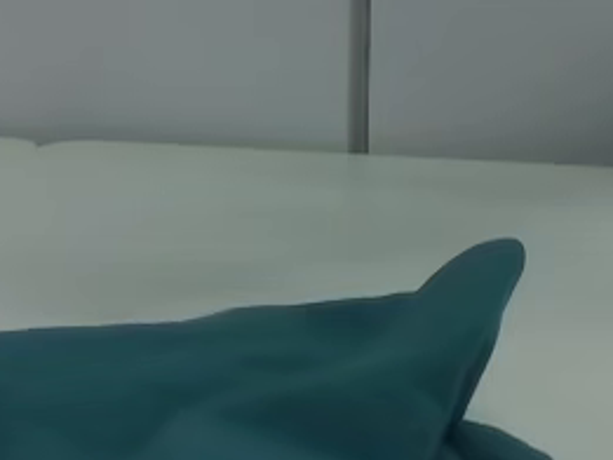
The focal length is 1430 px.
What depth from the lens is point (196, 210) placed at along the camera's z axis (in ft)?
2.302

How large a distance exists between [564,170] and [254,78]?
0.600ft

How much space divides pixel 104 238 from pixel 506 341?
22.0 centimetres

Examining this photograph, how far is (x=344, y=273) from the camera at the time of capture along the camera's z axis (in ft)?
1.967

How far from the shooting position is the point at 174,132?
85.1cm

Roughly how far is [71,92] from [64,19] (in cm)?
4.4

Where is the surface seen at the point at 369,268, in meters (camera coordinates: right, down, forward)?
(0.026, 0.016, 0.603)

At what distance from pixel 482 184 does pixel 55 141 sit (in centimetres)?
27.5

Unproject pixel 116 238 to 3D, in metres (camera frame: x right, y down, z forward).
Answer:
(-0.088, 0.004, 0.657)

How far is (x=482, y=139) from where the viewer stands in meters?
0.800

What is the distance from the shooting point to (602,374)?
484mm

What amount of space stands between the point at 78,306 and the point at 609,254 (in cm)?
22.5

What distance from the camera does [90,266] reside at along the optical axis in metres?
0.613

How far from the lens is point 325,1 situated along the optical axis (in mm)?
806

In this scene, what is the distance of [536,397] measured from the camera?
1.527 feet

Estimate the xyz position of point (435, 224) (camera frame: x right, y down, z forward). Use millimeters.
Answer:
(59, -2, 671)

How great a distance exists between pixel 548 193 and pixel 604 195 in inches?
1.03

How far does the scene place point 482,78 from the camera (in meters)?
0.791
